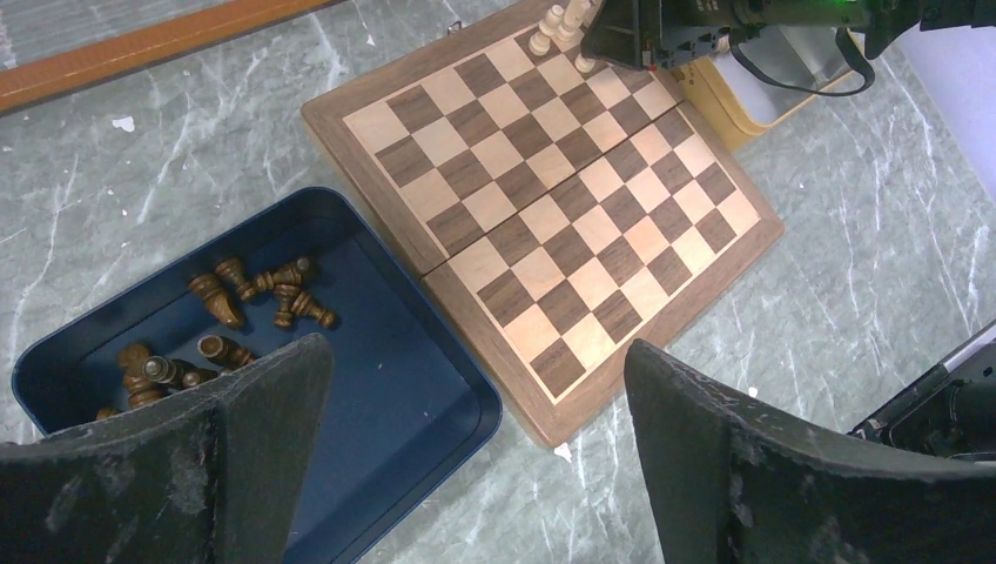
<question>How far sideways must you move the gripper to be aligned with the navy tray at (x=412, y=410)?</question>
<answer>2.0 in left.</answer>
<question>What is the distance between the camera and the navy tray?</question>
<answer>Approximately 13.2 in.</answer>
